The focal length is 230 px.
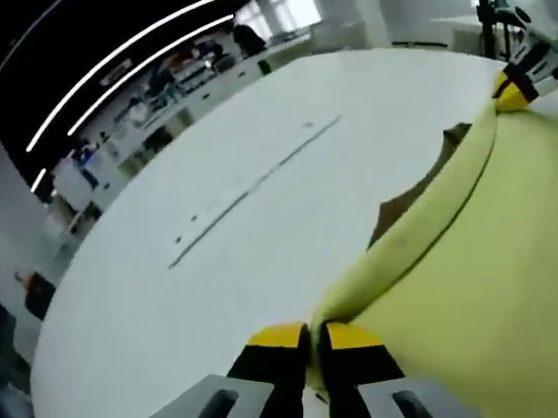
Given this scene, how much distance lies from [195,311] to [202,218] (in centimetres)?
11.9

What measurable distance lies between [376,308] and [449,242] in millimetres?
64

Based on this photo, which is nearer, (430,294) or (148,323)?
(430,294)

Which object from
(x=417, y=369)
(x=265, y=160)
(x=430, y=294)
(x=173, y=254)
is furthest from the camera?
(x=265, y=160)

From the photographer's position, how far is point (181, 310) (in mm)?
188

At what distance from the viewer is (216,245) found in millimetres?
224

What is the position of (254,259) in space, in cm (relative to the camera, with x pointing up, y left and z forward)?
(-4.2, 2.1, 18.8)

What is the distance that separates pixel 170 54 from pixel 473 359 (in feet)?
20.57

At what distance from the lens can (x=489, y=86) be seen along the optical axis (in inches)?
8.35

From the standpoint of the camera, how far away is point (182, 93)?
15.378 feet

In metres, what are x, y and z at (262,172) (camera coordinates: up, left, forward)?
(0.044, 0.021, 0.277)

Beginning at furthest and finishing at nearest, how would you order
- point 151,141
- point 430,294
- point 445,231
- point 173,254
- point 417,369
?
point 151,141
point 173,254
point 445,231
point 430,294
point 417,369

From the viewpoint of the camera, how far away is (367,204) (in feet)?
0.57

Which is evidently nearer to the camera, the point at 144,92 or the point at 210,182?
the point at 210,182

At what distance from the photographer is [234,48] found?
4.28 meters

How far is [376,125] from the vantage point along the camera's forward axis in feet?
0.80

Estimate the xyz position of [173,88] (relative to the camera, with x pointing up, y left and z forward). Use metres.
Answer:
(2.851, 2.590, 4.572)

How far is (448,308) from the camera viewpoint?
0.09m

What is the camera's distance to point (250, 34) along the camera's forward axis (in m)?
3.54

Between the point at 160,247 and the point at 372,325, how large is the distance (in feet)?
0.89

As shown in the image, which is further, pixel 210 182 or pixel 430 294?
pixel 210 182

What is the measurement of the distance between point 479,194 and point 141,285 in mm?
362

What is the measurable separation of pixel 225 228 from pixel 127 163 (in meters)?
2.27
